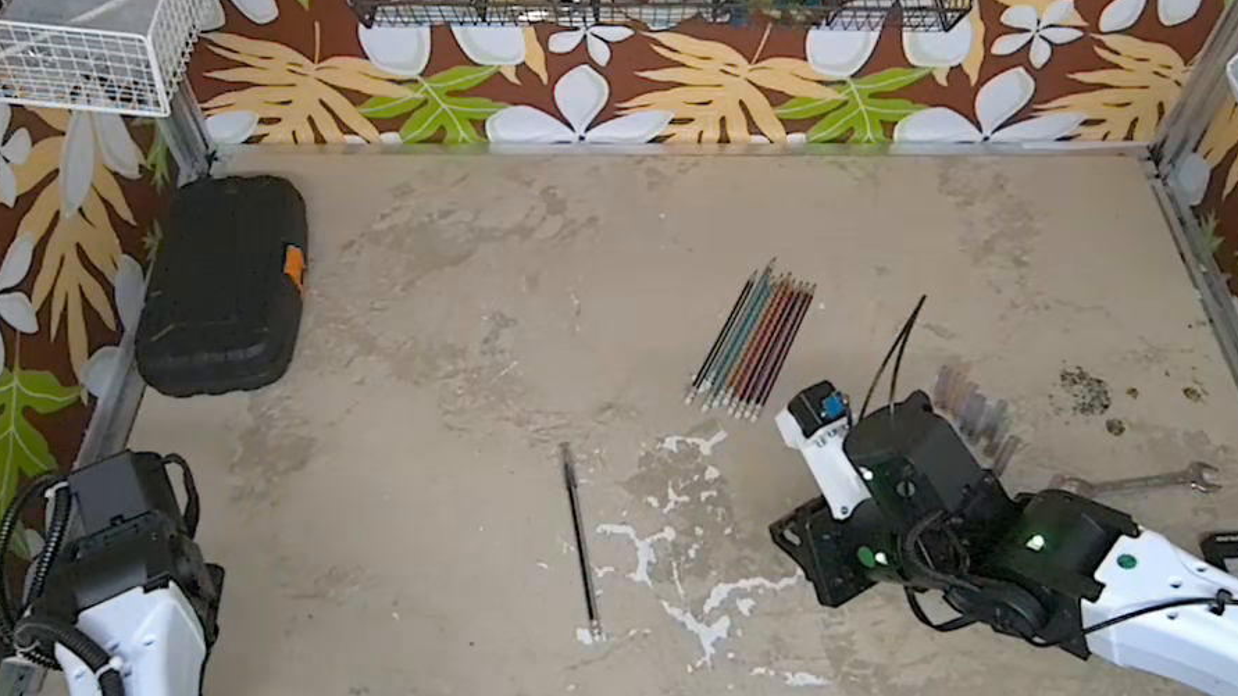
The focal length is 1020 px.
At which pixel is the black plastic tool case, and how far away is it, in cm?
(224, 293), 101.9 cm
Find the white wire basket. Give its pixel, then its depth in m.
(60, 13), 0.830 m
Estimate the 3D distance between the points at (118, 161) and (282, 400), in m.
0.33
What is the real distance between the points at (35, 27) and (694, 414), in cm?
65.1
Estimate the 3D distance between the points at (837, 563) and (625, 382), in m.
0.35
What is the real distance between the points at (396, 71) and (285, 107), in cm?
15.4
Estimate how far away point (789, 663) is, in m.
0.86
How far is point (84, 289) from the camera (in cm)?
102.8
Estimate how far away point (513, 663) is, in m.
0.87
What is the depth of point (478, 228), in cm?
115.9
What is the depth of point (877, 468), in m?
0.63
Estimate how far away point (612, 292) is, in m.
1.10
